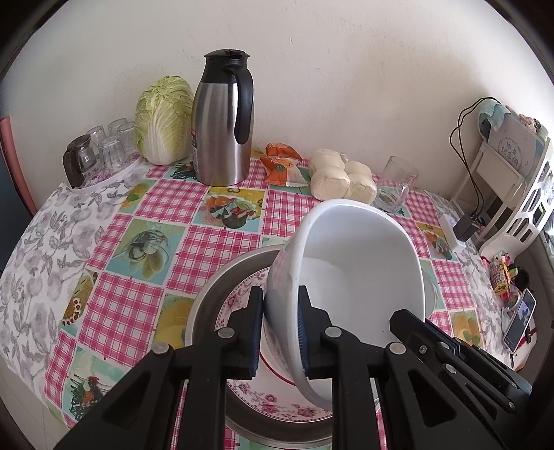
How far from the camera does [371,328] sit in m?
0.14

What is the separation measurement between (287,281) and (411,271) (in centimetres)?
9.6

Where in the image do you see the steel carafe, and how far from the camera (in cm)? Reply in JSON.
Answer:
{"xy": [221, 125], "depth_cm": 32.9}

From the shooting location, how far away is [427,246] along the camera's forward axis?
1.286 feet

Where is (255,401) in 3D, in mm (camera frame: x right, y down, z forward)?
(-19, 150, 152)

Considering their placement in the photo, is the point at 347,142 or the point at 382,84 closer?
the point at 382,84

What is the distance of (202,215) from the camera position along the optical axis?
35.5 cm

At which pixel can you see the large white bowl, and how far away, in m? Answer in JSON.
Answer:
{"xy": [353, 270], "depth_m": 0.153}

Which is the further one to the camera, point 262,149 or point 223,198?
point 262,149

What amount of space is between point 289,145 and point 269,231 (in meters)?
0.27

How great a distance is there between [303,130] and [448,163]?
527 mm

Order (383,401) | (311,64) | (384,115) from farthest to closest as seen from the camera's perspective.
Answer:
(384,115)
(311,64)
(383,401)

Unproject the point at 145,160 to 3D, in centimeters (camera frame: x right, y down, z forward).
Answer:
(-34.4, -20.3, 45.8)

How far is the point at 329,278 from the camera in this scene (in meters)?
0.15

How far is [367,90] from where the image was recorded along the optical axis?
41.4cm

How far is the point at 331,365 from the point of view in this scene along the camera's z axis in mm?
63

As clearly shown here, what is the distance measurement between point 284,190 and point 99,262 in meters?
0.38

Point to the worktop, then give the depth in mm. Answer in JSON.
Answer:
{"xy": [145, 222], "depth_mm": 328}

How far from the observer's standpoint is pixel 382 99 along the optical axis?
42.5 centimetres

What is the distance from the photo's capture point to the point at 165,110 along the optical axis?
0.32m

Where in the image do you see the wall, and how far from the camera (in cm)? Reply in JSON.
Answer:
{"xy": [346, 69], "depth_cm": 38.0}
